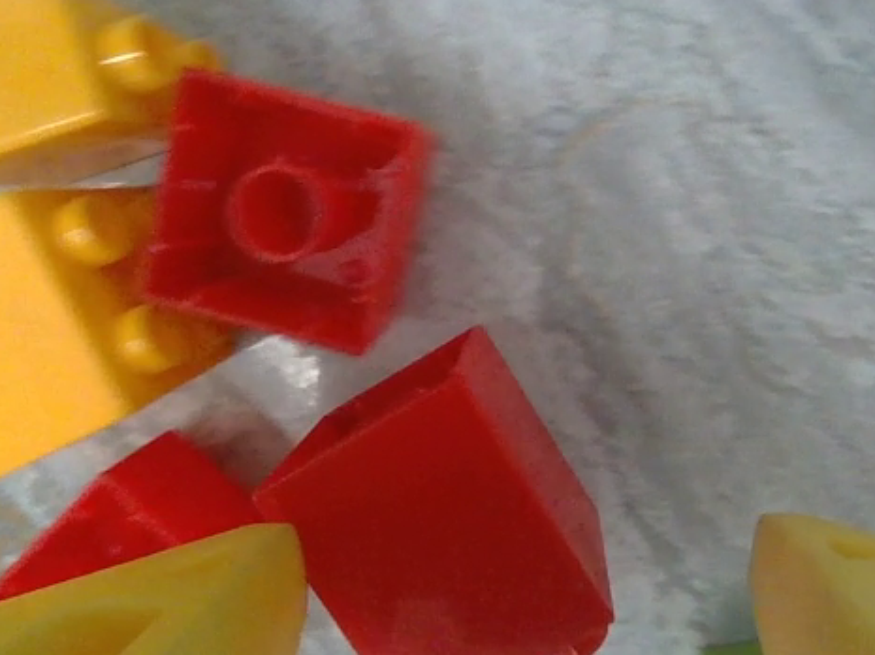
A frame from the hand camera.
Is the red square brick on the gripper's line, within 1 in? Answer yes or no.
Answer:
no
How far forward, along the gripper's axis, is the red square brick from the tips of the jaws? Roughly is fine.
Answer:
Counting only the direction the gripper points, the red square brick is ahead of the jaw tips by 1 in.
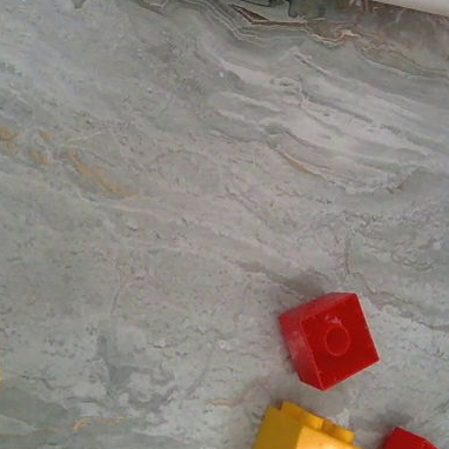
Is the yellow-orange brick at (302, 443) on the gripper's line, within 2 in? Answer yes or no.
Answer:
no
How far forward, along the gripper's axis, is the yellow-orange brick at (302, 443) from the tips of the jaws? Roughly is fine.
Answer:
Counting only the direction the gripper points, the yellow-orange brick at (302, 443) is ahead of the jaw tips by 2 in.
